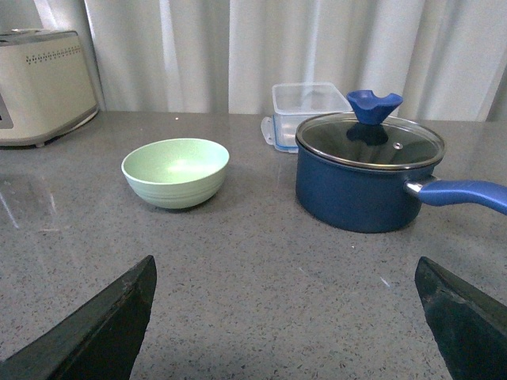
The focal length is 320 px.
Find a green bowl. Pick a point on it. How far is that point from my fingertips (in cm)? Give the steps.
Where the fingertips would meet: at (278, 264), depth ~ 10.0 cm
Green bowl: at (177, 173), depth ~ 45.7 cm
Forward = object depth - fingertip depth = 45.7 - 10.0 = 35.7 cm
Right of the fingertips ~ -11.9 cm
Down from the fingertips ~ -5.2 cm
Distance = sqrt(forward**2 + right**2 + down**2) = sqrt(35.7**2 + (-11.9)**2 + (-5.2)**2) = 38.0 cm
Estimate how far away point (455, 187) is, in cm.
28.0
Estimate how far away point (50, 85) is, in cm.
57.9
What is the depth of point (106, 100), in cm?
76.8
